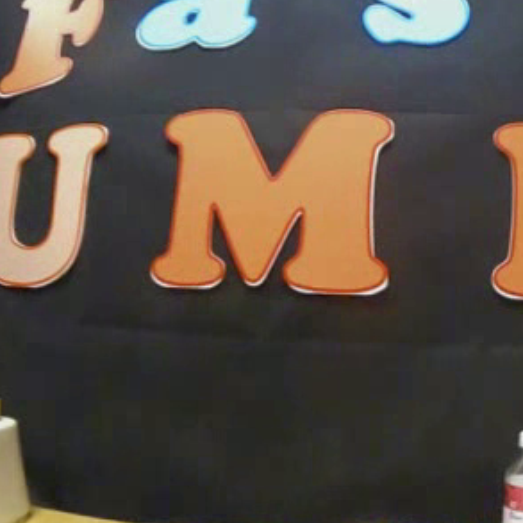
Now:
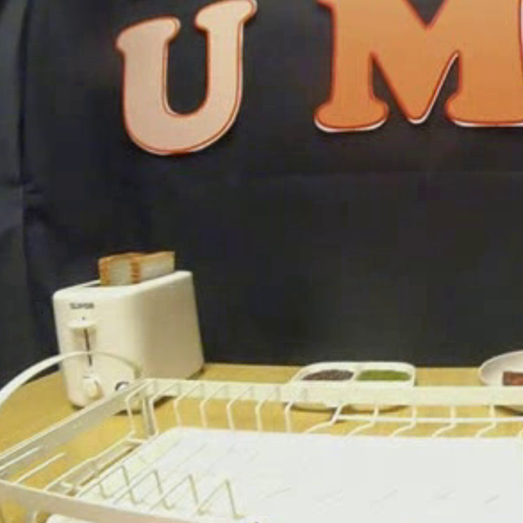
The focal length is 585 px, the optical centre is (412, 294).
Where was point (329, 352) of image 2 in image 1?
[155, 513]
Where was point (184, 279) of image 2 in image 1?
[8, 427]
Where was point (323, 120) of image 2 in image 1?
[159, 273]
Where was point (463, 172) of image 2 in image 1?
[298, 340]
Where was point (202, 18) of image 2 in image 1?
[55, 142]
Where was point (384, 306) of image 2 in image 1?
[208, 470]
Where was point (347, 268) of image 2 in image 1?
[171, 429]
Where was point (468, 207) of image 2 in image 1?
[298, 375]
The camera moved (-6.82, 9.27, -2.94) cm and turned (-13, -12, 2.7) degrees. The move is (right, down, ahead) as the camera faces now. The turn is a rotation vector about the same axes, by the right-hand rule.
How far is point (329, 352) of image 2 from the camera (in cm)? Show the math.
In image 1: (155, 513)
Lens distortion: too large to triangulate
Depth ≈ 90.9 cm
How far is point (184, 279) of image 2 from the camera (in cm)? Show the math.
In image 1: (8, 427)
Lens distortion: too large to triangulate
Depth ≈ 74.0 cm
